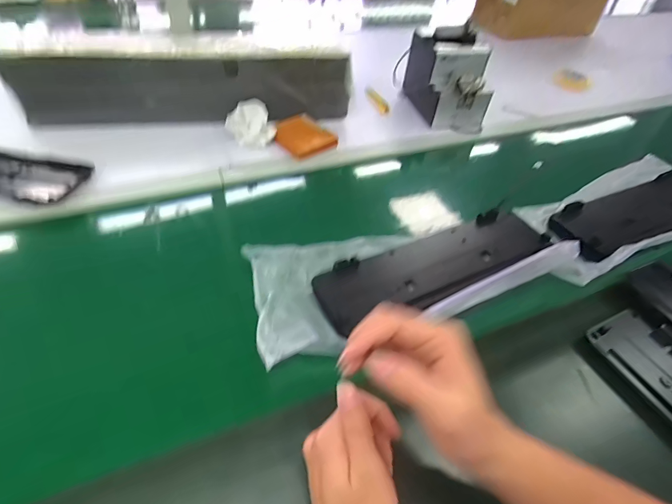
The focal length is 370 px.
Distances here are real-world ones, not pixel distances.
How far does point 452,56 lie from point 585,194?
0.413 meters

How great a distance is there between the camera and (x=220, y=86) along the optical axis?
725 millimetres

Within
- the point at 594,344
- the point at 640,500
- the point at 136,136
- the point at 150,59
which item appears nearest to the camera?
the point at 640,500

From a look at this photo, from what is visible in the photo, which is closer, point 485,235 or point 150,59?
point 485,235

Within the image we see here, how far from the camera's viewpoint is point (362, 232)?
3.556 ft

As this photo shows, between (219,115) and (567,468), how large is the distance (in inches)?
30.36

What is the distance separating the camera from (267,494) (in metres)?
0.332

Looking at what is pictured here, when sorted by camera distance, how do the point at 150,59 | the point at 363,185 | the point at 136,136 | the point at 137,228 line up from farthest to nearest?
the point at 363,185 > the point at 136,136 > the point at 150,59 > the point at 137,228

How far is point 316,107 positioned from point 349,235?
0.416 metres

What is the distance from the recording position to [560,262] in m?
0.502

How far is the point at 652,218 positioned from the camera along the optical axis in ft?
2.535

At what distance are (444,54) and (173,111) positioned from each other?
553mm

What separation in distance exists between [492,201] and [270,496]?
2.719ft

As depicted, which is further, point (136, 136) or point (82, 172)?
point (136, 136)

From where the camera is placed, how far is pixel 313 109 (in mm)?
767

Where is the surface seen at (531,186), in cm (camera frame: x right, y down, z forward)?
(52.9, -17.8, 101.2)

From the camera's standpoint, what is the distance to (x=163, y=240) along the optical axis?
1.868 ft

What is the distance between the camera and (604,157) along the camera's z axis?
0.775 meters

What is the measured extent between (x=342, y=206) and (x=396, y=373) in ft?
2.778

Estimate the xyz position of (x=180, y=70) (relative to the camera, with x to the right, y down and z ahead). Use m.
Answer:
(-0.288, -0.337, 0.693)

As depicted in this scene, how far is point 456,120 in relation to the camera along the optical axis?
2.716ft

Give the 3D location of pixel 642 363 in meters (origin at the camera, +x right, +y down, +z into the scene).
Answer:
(0.350, 0.127, 0.427)
